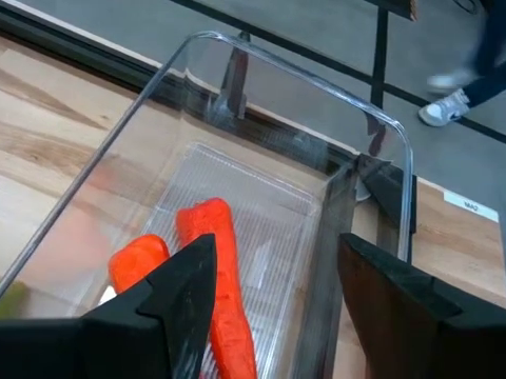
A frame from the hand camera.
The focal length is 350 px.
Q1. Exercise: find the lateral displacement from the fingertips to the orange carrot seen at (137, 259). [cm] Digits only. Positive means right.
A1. -7.2

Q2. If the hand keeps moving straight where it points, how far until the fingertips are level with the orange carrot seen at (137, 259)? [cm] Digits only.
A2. 7.3

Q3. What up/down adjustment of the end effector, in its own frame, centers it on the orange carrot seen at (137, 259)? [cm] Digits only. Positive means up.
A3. -4.9

